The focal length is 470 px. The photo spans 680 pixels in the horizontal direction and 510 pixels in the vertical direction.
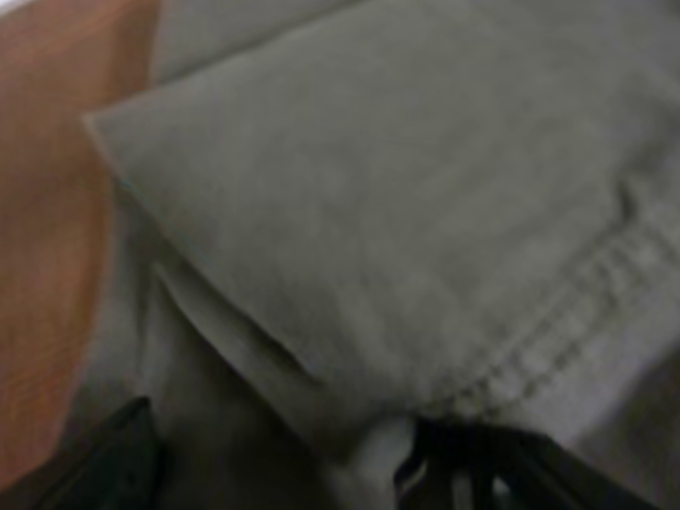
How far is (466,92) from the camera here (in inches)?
5.16

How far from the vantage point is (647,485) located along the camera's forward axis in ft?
0.342

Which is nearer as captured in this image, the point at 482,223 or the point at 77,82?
the point at 482,223

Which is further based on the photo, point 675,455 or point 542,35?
point 542,35

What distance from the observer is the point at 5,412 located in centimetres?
11.8

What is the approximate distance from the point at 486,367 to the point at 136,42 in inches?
5.57

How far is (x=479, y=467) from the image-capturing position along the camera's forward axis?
0.297 ft

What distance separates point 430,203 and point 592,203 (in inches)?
1.59

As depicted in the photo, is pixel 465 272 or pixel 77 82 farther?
pixel 77 82

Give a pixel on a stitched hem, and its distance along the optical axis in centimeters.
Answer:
[573,320], 11.2 centimeters

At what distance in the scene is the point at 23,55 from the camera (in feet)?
0.482

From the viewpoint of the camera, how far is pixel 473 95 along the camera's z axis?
5.15 inches

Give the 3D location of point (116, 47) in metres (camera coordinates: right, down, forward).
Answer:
(-0.072, -0.067, 0.145)

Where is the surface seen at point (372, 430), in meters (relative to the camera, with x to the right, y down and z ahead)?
(0.007, 0.041, 0.108)

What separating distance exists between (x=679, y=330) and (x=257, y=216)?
10.6cm

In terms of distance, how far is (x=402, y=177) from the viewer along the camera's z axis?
0.126 meters

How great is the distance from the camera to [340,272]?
0.392 feet

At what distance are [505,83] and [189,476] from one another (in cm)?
13.2
